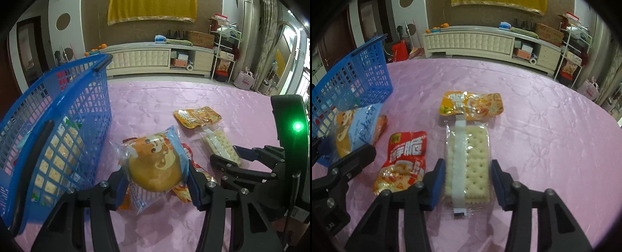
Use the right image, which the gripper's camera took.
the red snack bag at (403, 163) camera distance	12 cm
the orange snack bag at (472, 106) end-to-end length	9 cm
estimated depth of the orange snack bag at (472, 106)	16 cm
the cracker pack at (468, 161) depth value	12 cm
